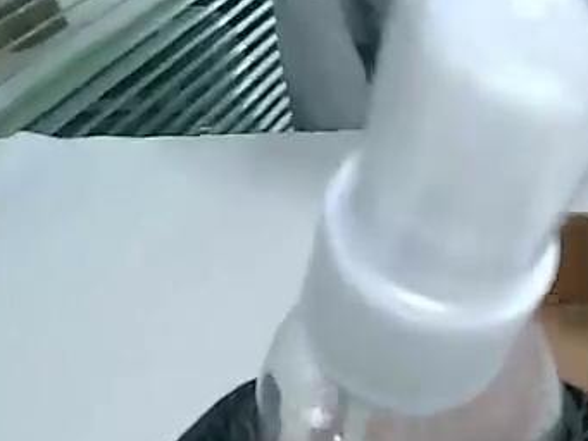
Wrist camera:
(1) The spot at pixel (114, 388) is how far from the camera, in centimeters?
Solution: The depth is 42.5cm.
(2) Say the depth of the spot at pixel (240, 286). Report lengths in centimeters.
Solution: It's roughly 46.4cm from the lens.
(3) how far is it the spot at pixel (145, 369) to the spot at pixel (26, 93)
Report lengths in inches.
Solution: Around 17.4in, point to point.
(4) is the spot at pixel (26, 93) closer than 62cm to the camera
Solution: no
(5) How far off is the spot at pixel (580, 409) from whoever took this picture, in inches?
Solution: 4.5in or so.
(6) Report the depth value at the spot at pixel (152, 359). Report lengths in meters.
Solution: 0.435m from the camera.
